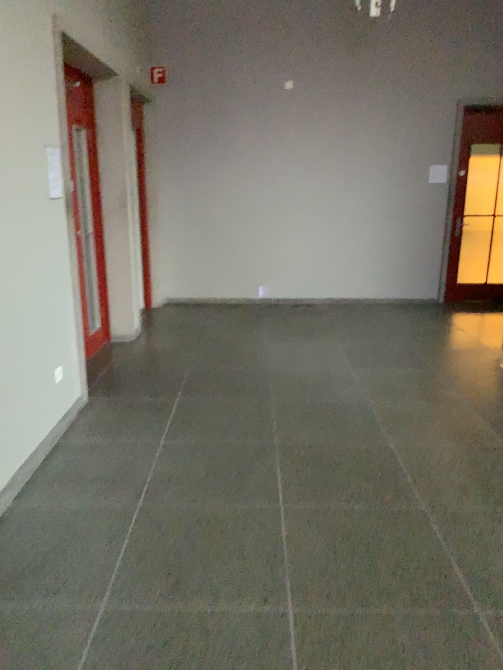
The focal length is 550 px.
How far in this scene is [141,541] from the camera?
240cm

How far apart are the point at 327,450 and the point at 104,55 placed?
3.54m

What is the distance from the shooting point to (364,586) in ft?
7.07

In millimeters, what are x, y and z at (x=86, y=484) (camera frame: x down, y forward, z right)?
(807, 2857, -845)

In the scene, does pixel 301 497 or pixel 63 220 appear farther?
pixel 63 220

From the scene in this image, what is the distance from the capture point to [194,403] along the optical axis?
12.9ft

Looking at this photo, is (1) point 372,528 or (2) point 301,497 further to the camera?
(2) point 301,497

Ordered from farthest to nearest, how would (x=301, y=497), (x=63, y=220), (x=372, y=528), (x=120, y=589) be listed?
(x=63, y=220), (x=301, y=497), (x=372, y=528), (x=120, y=589)

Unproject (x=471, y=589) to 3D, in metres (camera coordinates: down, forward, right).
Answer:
(1.01, 2.14, 0.85)

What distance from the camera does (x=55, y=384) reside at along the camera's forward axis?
11.0ft

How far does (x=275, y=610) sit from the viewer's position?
2.03 m

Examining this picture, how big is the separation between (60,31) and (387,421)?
3.26 meters

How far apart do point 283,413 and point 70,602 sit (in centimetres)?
199

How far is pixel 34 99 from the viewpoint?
10.0 feet

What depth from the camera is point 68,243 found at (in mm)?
3646

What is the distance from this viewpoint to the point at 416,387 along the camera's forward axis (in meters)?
4.31

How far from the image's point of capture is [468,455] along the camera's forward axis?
3205mm

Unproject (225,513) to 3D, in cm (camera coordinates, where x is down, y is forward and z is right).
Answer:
(87, 262, -12)

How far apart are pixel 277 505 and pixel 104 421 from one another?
146cm

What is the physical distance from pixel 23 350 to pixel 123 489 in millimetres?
898

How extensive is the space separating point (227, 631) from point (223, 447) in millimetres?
1407

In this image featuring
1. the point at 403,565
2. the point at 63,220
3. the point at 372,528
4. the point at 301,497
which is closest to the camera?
the point at 403,565
